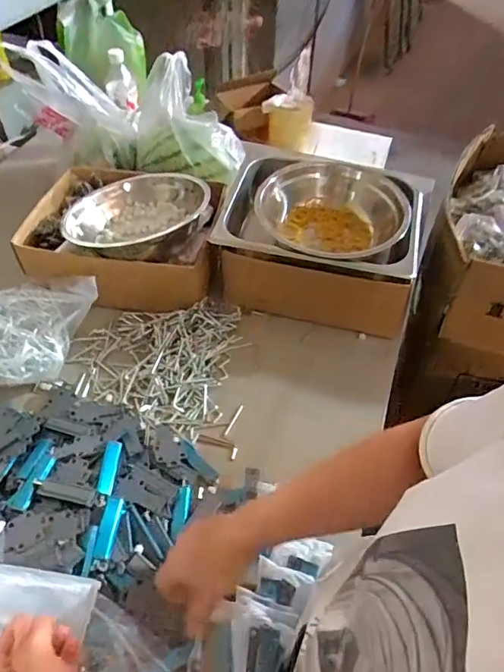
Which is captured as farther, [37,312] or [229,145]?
[229,145]

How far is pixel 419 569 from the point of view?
1.013ft

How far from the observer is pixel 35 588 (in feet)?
1.63

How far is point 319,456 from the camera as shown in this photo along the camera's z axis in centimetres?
70.6

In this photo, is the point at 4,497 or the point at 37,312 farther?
the point at 37,312

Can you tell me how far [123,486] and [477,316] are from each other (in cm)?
61.5

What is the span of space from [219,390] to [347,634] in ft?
1.51

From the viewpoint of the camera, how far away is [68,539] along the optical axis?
0.55 meters

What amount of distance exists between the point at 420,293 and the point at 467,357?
179 millimetres

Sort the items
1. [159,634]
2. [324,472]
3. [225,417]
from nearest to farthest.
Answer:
[324,472] < [159,634] < [225,417]

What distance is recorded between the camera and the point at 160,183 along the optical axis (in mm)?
918

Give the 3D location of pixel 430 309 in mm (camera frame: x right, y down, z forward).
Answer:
(338, -50, 927)

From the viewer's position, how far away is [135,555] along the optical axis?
58.2 cm

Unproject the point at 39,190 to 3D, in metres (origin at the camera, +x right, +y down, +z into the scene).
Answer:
(-0.543, -0.371, 1.248)

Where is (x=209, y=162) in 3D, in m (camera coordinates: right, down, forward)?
(-0.086, -0.352, 0.994)

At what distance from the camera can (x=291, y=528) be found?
46.1 centimetres

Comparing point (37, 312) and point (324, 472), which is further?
point (37, 312)

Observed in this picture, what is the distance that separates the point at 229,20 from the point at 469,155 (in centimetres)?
133.1

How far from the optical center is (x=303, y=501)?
462 millimetres

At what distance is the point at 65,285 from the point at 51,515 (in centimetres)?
37.0

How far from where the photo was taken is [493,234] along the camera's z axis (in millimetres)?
856

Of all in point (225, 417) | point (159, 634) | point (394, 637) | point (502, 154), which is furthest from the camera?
point (502, 154)

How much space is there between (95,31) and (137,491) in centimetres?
135.9
